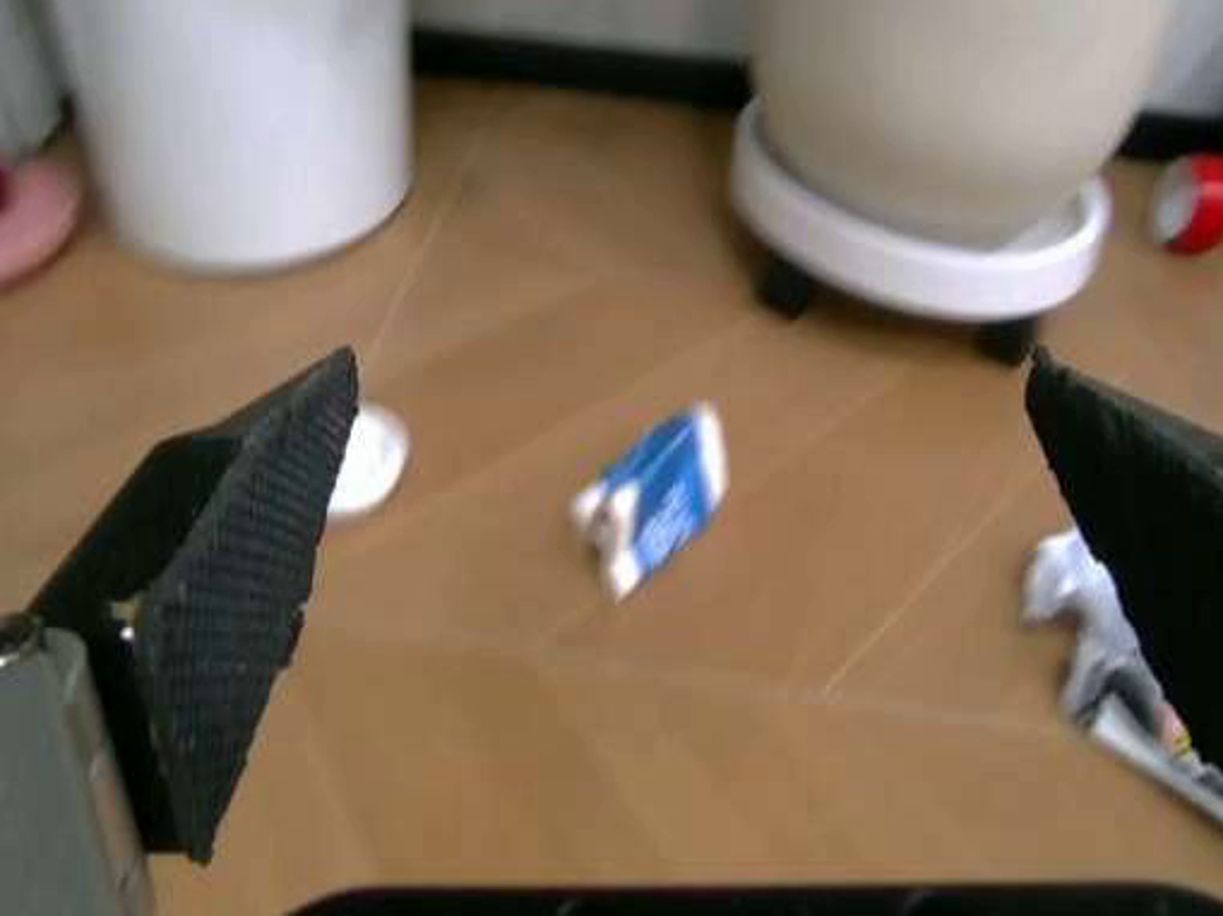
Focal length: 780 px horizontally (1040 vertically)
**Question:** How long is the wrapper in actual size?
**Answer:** 0.124 m

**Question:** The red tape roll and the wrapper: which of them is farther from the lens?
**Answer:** the red tape roll

